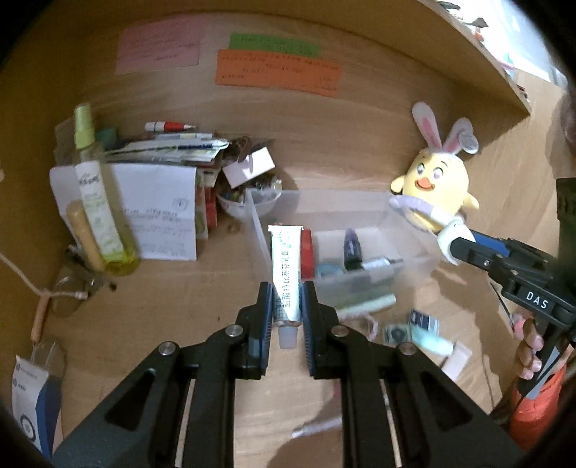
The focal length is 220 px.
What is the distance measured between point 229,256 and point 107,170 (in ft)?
0.65

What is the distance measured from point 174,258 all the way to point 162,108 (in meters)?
0.24

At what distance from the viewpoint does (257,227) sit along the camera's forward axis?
0.762 feet

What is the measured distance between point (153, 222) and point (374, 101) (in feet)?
1.40

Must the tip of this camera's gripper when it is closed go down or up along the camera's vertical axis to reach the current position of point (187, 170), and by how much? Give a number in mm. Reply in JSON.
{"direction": "up", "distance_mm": 100}

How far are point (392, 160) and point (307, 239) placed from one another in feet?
1.01

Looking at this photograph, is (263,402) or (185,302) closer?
(263,402)

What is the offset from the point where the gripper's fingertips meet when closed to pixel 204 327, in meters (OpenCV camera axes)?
(-0.089, 0.067, 0.081)

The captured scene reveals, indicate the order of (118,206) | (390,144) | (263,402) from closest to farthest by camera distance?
(263,402), (118,206), (390,144)

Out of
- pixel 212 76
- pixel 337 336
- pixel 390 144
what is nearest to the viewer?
pixel 337 336

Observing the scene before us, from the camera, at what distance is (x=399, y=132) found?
0.40 metres

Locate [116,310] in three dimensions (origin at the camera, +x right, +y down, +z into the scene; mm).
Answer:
(-206, 93, 194)

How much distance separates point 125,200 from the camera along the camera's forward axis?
0.685 ft

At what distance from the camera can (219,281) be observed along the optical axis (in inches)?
10.37

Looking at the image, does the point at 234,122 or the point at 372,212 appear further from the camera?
the point at 372,212

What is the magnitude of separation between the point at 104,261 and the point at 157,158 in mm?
152

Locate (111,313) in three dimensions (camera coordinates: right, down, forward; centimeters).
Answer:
(-21.1, 9.6, 18.9)

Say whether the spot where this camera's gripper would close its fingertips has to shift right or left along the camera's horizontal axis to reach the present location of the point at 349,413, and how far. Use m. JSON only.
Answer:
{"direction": "right", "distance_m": 0.016}

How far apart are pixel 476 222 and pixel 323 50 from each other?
0.47 metres

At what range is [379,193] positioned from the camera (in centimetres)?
35.9

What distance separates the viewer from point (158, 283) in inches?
9.47

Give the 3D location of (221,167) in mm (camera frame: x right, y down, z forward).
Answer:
(-96, -94, 304)

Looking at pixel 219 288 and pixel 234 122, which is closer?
pixel 219 288

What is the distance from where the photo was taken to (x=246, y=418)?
14.2 cm

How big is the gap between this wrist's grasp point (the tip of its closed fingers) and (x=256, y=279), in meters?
0.15

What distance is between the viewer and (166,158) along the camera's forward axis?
21.3 cm

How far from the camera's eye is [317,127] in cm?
36.7
